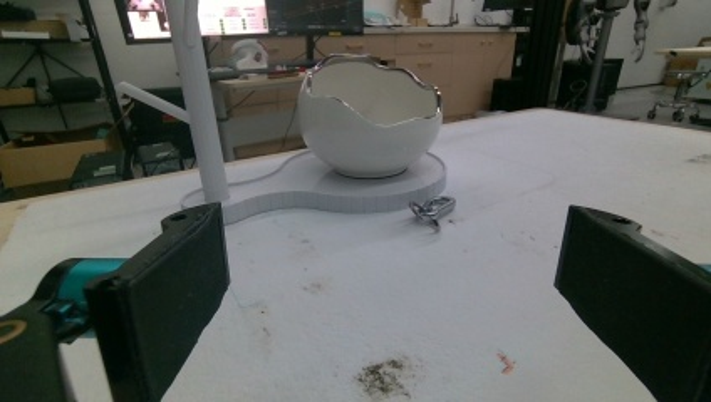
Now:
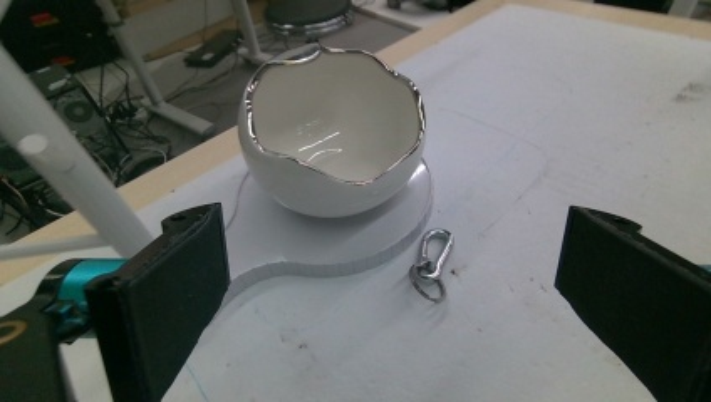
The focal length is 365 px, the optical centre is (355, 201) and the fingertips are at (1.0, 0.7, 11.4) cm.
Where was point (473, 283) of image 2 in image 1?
[467, 228]
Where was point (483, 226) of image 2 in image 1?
[486, 203]
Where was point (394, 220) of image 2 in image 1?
[407, 183]
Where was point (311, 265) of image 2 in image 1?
[329, 197]
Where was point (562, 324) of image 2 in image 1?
[545, 256]
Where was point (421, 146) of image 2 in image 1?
[435, 121]
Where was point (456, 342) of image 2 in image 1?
[442, 254]
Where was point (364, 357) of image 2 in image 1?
[356, 252]
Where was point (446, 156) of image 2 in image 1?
[464, 168]
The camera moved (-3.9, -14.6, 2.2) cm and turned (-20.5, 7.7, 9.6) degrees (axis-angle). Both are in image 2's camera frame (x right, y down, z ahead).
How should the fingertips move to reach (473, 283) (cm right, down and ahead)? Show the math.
In image 1: (467, 228)
Lens distortion: small
Corrected for the turn = (467, 228) rotated by (20.5, -7.7, -9.6) degrees = (411, 81)
Disparity in y = 81 - 283 = -202 px
Pixels from centre = 81 - 201 = -120 px
Depth = (focal length · move down - pixels from centre · move ahead) / disparity = (365 · (-14.6) - (-120) · 2.2) / (-202) = (-5329 - (-264)) / (-202) = -5065 / (-202) = 25.1 cm
Right of the camera = (x - centre x) · depth / focal length = (473 - 355) · 25.1 / 365 = 8.1 cm
Down from the camera = (y - centre y) · depth / focal length = (283 - 201) · 25.1 / 365 = 5.6 cm
Offset = (right, down, depth) - fingertips = (8.1, 5.6, 25.1) - (1.0, 0.7, 11.4) = (7.1, 4.9, 13.7) cm
Would closing now pinch that exact spot? no
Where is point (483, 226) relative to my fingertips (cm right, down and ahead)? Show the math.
In image 1: (486, 203)
Lens distortion: small
Corrected for the turn = (486, 203) rotated by (20.5, -7.7, -9.6) degrees = (427, 51)
Disparity in y = 51 - 226 = -175 px
Pixels from centre = 51 - 201 = -150 px
Depth = (focal length · move down - pixels from centre · move ahead) / disparity = (365 · (-14.6) - (-150) · 2.2) / (-175) = (-5329 - (-330)) / (-175) = -4999 / (-175) = 28.6 cm
Right of the camera = (x - centre x) · depth / focal length = (483 - 355) · 28.6 / 365 = 10.0 cm
Down from the camera = (y - centre y) · depth / focal length = (226 - 201) · 28.6 / 365 = 2.0 cm
Offset = (right, down, depth) - fingertips = (10.0, 2.0, 28.6) - (1.0, 0.7, 11.4) = (9.0, 1.3, 17.2) cm
Would closing now pinch that exact spot? no
